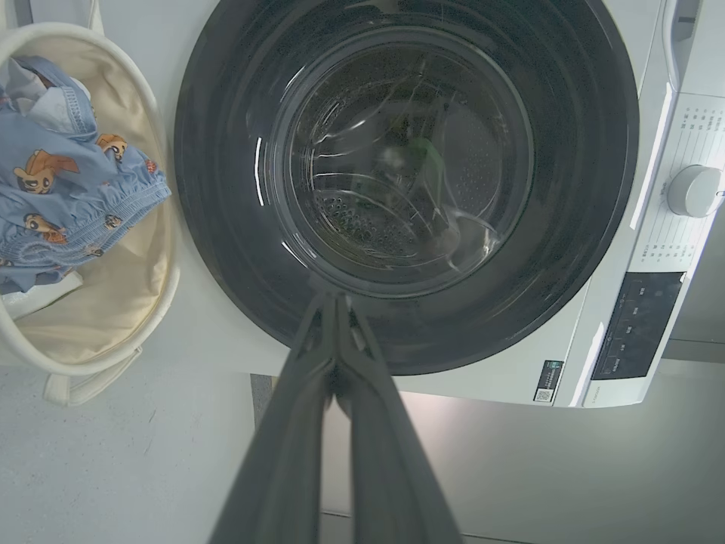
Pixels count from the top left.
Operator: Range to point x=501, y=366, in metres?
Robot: 0.520 m
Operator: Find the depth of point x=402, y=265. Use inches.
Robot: 19.1 in
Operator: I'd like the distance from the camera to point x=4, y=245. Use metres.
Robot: 0.285 m
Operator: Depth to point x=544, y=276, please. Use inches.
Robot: 16.7 in
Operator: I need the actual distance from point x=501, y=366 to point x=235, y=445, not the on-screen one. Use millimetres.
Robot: 1149 mm
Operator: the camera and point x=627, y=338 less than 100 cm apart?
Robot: Yes
